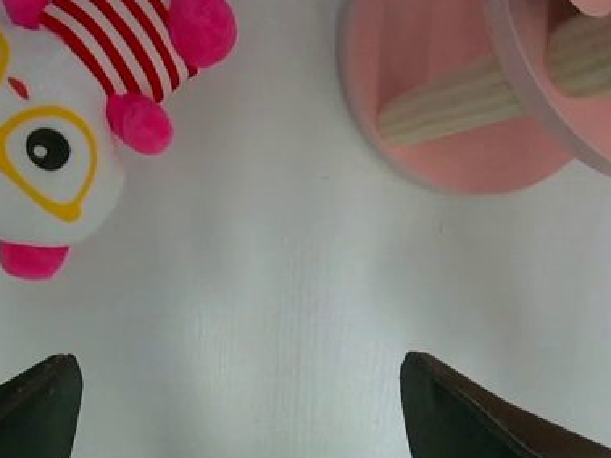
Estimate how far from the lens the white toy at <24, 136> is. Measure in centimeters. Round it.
Close to 30 centimeters.

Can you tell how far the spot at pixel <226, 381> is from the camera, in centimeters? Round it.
Depth: 41 centimeters.

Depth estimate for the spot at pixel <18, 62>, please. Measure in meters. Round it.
Roughly 0.30 meters.

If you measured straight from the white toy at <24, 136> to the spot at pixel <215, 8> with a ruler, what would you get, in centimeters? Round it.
Close to 12 centimeters.

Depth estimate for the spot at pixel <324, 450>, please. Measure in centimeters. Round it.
Approximately 42 centimeters.

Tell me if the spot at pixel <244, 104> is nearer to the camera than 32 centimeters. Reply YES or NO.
NO

